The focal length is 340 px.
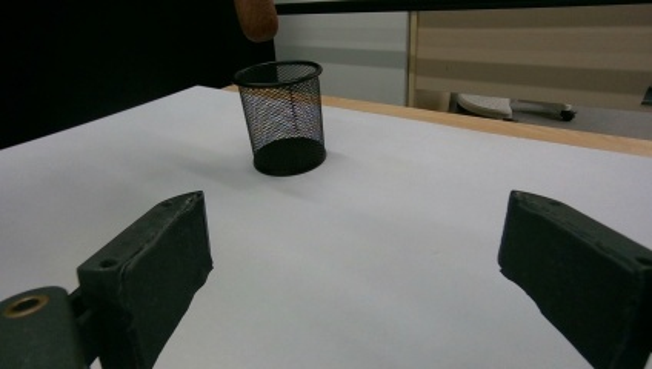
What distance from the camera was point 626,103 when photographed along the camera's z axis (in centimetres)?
111.5

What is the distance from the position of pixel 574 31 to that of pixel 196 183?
4.312 feet

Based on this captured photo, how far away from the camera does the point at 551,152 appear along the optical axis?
13.49 inches

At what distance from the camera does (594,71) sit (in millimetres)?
1121

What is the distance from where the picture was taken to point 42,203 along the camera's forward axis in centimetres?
34.2

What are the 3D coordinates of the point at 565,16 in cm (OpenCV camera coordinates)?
(78.8, -55.2, 108.9)

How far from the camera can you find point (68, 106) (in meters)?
0.902

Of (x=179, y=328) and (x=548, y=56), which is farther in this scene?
(x=548, y=56)

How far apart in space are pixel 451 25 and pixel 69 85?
1303mm

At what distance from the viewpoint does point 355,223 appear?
27.5cm

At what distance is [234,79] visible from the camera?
32.4cm

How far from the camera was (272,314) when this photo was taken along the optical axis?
0.207 m

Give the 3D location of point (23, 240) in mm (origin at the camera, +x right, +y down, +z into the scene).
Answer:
(-265, 50, 292)

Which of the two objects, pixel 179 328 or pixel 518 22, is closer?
pixel 179 328

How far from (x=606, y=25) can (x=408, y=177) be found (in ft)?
3.881

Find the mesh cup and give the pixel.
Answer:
[280,116]

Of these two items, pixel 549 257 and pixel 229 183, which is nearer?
pixel 549 257

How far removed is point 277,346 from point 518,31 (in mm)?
1386
